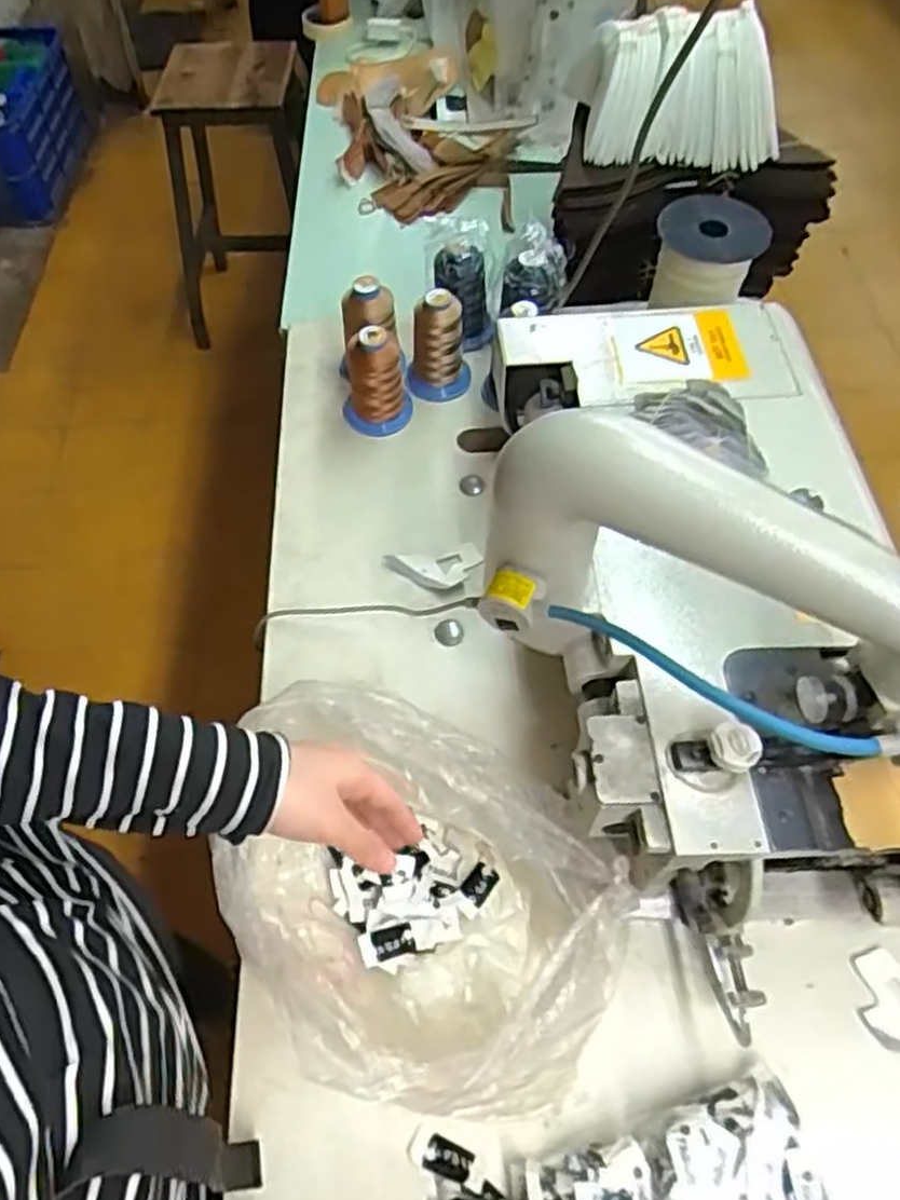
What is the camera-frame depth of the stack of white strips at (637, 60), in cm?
82.1
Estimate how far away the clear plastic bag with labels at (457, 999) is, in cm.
54.7
